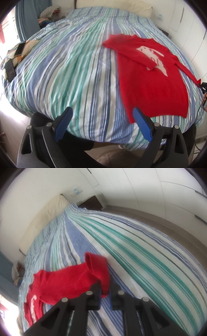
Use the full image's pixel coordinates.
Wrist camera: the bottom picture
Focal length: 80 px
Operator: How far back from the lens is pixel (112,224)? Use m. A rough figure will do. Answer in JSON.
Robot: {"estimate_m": 0.21}
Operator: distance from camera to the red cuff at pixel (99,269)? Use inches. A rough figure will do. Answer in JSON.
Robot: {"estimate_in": 5}
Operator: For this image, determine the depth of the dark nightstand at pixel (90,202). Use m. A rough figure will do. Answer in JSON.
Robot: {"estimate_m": 1.17}
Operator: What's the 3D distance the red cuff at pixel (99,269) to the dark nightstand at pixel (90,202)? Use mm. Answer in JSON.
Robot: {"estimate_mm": 1453}
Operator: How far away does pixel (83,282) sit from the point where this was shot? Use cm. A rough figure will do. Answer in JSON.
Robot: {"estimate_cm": 15}
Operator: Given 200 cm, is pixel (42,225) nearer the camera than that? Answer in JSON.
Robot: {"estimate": true}
